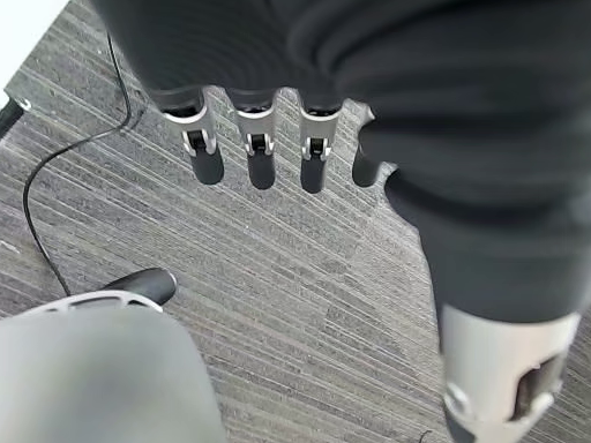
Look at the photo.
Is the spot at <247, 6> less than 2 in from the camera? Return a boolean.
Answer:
false
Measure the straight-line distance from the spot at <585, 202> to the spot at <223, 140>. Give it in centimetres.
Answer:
65.0 cm
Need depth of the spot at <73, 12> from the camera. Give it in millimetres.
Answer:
605 mm
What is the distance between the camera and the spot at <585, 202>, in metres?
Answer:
0.059 m
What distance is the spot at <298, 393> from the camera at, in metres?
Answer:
0.689 m
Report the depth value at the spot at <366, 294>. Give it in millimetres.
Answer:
764 mm
